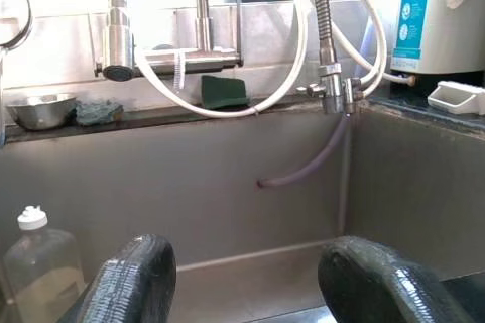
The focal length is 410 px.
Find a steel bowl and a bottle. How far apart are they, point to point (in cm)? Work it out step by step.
Steel bowl: at (44, 112), depth ≈ 47.7 cm
Bottle: at (42, 261), depth ≈ 44.0 cm
Offset in the image plane ≈ 17.2 cm
Depth offset = 47.7 - 44.0 = 3.7 cm
Straight-line distance = sqrt(offset in the image plane^2 + depth offset^2) = sqrt(17.2^2 + 3.7^2) = 17.6 cm
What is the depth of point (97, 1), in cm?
49.7
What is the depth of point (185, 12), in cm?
51.5
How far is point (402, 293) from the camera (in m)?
0.07
